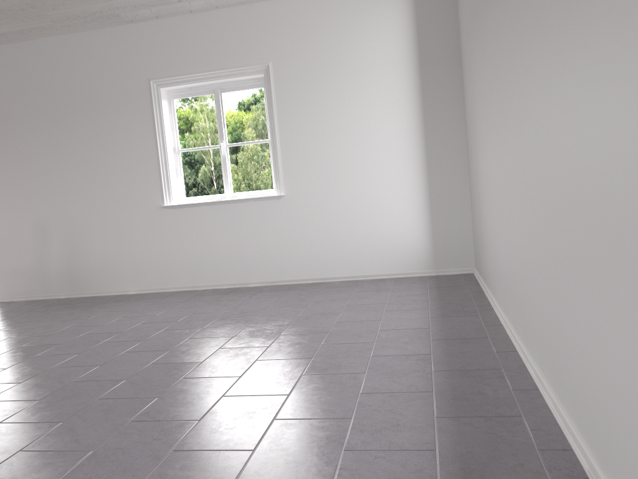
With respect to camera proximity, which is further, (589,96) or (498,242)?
(498,242)

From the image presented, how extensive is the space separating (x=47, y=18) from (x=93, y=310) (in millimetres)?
2862

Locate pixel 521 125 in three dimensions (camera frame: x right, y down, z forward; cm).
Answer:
(82, -46, 222)

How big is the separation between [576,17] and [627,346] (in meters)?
0.81

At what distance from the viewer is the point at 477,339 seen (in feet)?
9.59

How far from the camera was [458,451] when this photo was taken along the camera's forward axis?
174 cm

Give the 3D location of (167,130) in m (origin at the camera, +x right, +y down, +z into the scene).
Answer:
(-1.50, -1.08, 5.48)

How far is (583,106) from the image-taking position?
4.54 ft

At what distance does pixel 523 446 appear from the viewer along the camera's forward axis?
173cm

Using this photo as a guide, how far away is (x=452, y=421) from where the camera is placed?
196 cm

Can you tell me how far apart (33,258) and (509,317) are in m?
4.92

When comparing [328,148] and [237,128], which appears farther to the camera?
[237,128]

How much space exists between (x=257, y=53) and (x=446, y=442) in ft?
13.9

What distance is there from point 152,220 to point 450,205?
290 cm

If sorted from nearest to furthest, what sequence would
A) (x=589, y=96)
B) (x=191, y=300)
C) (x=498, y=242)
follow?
(x=589, y=96)
(x=498, y=242)
(x=191, y=300)

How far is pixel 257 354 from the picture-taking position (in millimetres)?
3028

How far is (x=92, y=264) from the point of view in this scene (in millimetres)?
5684

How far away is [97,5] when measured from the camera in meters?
5.17

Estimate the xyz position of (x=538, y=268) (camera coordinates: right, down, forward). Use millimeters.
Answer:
(839, 111, 2116)

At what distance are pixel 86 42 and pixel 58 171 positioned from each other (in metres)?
1.31

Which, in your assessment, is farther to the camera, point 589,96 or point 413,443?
point 413,443

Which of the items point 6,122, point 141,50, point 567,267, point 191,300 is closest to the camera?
point 567,267

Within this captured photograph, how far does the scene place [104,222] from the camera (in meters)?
5.61
